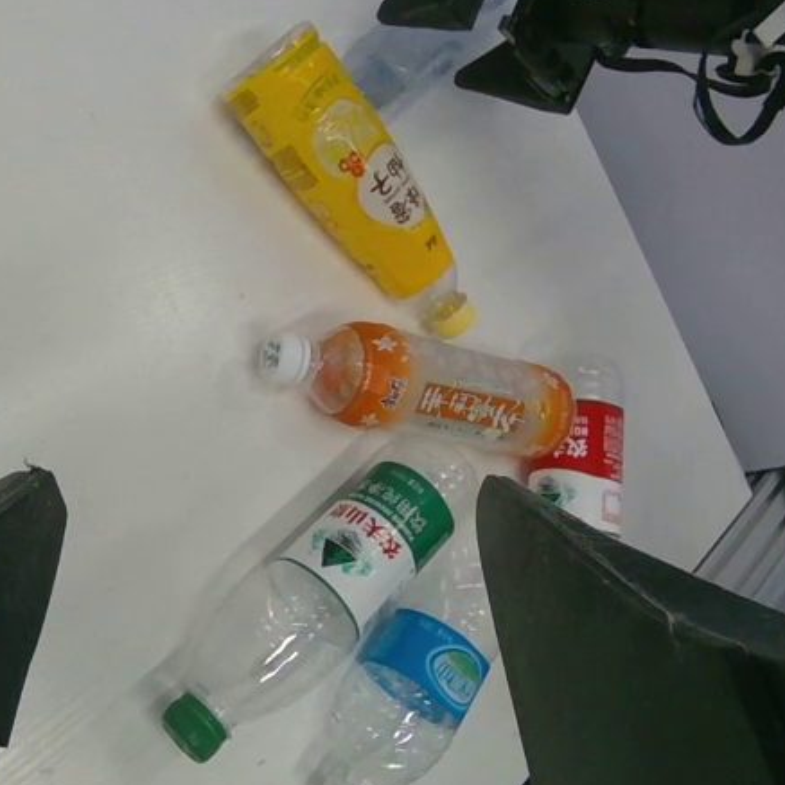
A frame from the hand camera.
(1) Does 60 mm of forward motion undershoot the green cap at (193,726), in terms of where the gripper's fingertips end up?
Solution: No
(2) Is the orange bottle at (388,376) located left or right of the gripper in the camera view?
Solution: Right
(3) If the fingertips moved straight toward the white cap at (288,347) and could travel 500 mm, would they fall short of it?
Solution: No
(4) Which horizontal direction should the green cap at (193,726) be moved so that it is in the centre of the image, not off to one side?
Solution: Right
